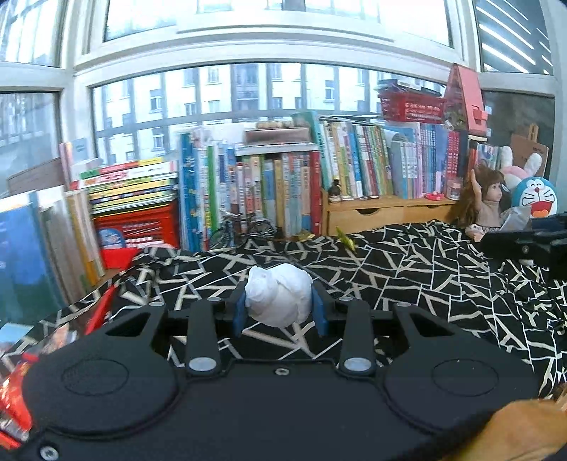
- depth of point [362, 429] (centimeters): 3.8
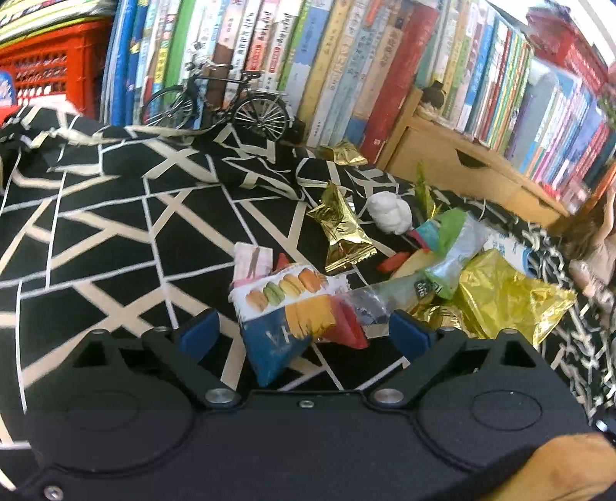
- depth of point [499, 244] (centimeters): 32.6
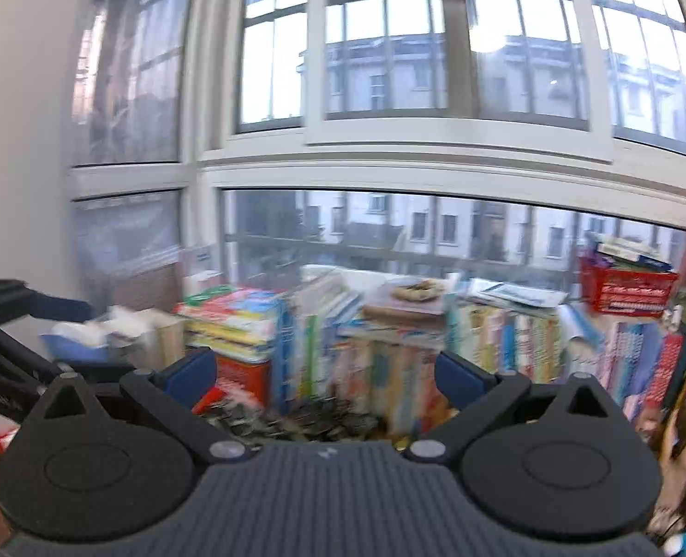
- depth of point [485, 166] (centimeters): 64.6
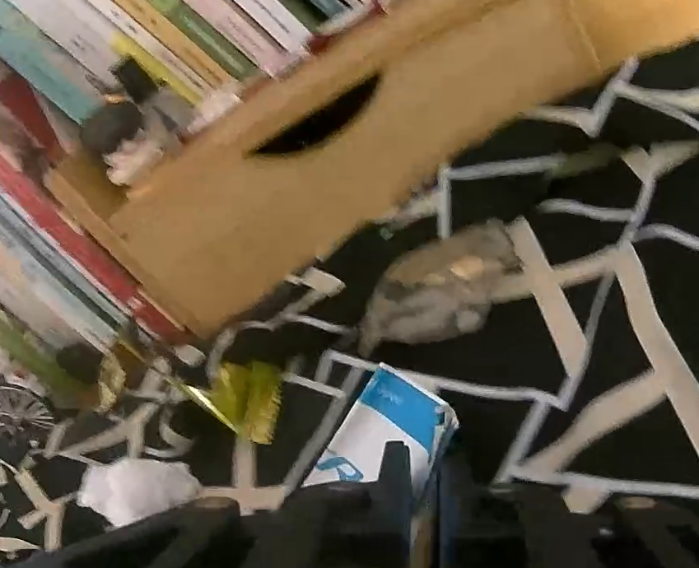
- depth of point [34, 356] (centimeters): 40.1
